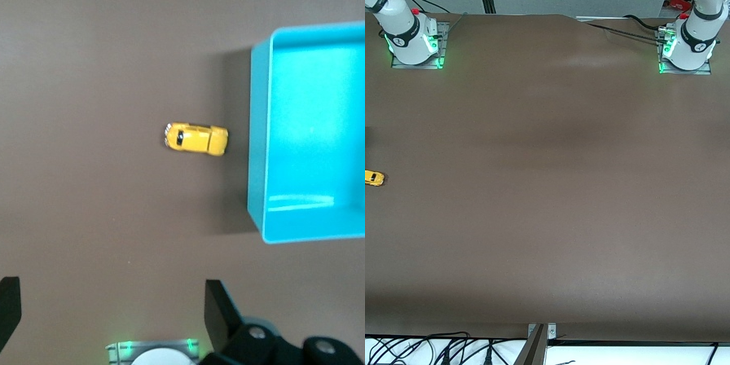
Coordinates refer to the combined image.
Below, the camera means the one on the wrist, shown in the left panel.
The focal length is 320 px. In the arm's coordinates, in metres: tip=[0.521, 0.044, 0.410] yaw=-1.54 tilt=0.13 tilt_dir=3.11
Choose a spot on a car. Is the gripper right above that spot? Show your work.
Car: at (197, 137)
Spot straight below the gripper: (129, 147)
Gap right in the picture ≈ 0.115 m
Gap up in the picture ≈ 0.021 m
Picture right, in the arm's axes = (cos(yaw), sin(yaw)) = (cos(-1.54), sin(-1.54)) = (0.031, -1.000)
Picture up, in the arm's axes = (-sin(yaw), cos(yaw)) = (1.000, 0.031)
Move = gap right × picture right + gap up × picture up = 0.115 × (0.031, -1.000) + 0.021 × (1.000, 0.031) = (0.025, -0.114) m
Goal = tip + move = (0.521, 0.044) + (0.025, -0.114) = (0.546, -0.070) m
Distance to move = √(0.025² + (-0.114)²) = 0.117 m
Lined up (within 0.02 m)? 0.117 ≥ 0.02, so no
